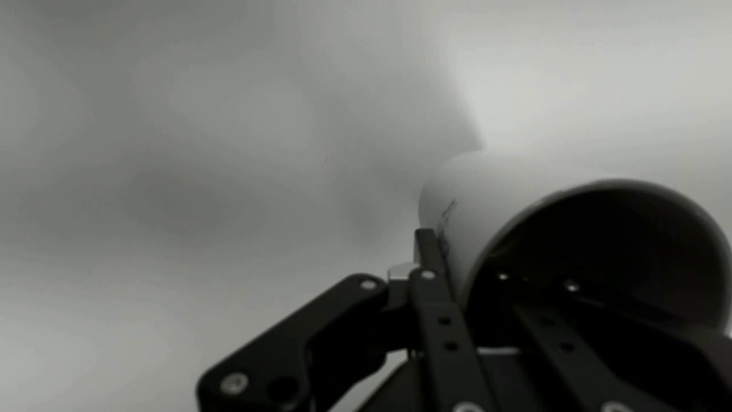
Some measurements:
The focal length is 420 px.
Work out which of pixel (x=255, y=393) and pixel (x=485, y=39) is closer to the camera. -> Closer: pixel (x=255, y=393)
distance camera pixel (x=669, y=129) -> I'd estimate 0.288 m.
How much is the distance from pixel (x=226, y=254) to pixel (x=230, y=35)? -> Roughly 0.142 m in a straight line.
Is pixel (x=230, y=35) less than 0.39 m away from where the picture was taken? (yes/no) -> yes
What is the distance between the camera and pixel (x=39, y=347)? -> Depth: 0.303 m.
Tell me the distance from the camera to pixel (x=226, y=254). -> About 0.293 m.
Estimate the distance that separates pixel (x=685, y=47) and pixel (x=255, y=393). -> Roughly 0.326 m in a straight line.
